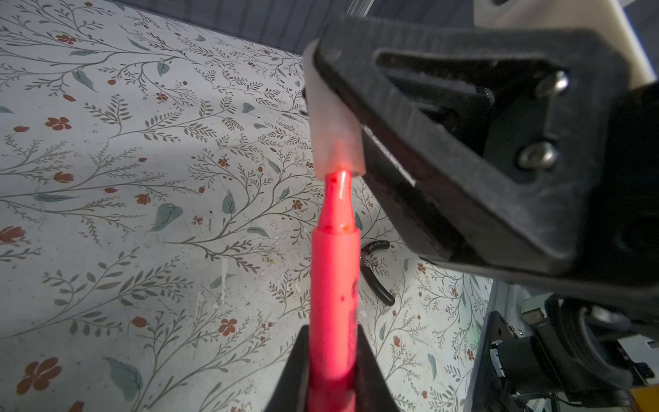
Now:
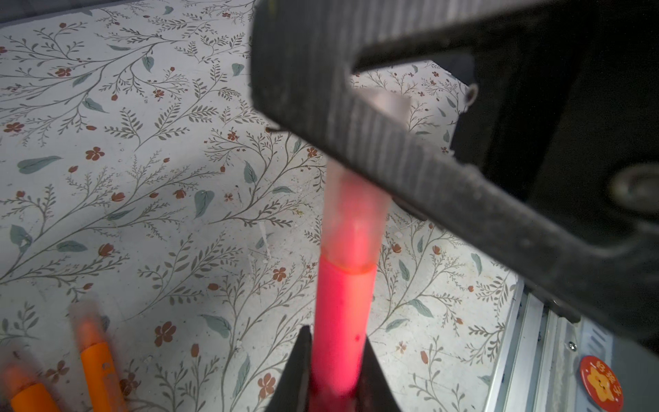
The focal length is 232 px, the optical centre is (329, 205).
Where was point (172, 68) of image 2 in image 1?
[185, 82]
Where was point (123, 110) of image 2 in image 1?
[116, 96]
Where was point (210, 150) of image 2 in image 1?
[195, 167]
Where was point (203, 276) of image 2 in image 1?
[131, 305]
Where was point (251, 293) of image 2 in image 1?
[185, 342]
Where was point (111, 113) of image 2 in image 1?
[100, 93]
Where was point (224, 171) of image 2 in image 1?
[202, 192]
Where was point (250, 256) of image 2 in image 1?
[199, 295]
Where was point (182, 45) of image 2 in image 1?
[202, 69]
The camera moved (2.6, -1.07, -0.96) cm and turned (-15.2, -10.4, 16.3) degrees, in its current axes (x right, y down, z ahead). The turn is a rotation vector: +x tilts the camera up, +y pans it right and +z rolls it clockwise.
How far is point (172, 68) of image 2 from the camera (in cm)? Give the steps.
Match in image 1: (185, 82)
Lens distortion: small, but non-square pixels can throw off triangulation
Depth: about 33.2 cm
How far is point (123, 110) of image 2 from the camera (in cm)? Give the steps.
Match in image 1: (116, 96)
Lens distortion: small, but non-square pixels can throw off triangulation
Depth: about 28.2 cm
